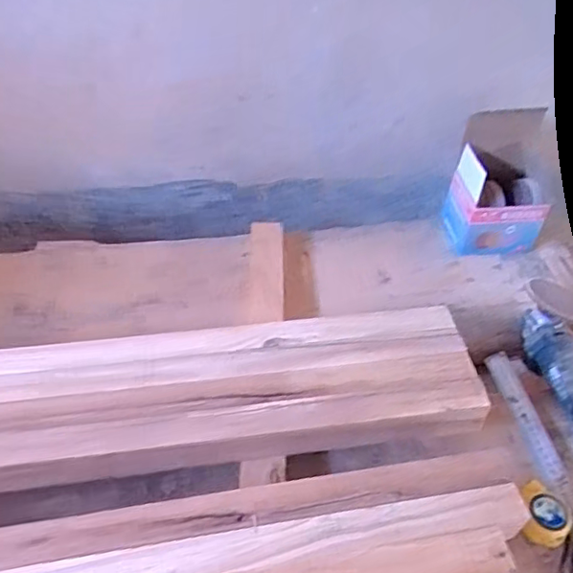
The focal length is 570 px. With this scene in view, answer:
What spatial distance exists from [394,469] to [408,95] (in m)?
0.619

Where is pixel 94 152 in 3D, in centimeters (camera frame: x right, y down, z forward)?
(-32.6, -22.7, 97.4)

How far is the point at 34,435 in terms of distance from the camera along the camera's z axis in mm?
615

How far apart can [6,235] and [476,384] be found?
906 millimetres

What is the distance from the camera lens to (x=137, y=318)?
2.770ft

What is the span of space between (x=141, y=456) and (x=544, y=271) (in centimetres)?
69.6

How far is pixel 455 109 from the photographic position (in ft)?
3.169

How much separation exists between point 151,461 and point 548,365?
20.86 inches

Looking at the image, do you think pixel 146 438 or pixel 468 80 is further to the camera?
pixel 468 80

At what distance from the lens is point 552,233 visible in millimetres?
980

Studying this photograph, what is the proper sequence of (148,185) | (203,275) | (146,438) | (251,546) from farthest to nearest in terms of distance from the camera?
1. (148,185)
2. (203,275)
3. (146,438)
4. (251,546)

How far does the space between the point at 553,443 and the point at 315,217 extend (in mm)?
583

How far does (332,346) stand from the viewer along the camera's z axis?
0.713m

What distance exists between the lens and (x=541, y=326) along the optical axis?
80.6 cm

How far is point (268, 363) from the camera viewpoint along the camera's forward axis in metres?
0.688

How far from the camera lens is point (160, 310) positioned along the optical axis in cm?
85.4

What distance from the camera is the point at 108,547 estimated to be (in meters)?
0.537

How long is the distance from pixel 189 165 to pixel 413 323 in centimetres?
50.0

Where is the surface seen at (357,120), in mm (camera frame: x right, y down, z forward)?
(121, -281, 968)

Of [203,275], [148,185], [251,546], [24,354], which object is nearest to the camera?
[251,546]

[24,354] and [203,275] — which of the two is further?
[203,275]

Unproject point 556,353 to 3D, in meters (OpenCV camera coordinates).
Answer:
(0.365, 0.090, 0.776)

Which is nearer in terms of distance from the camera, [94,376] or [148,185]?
[94,376]
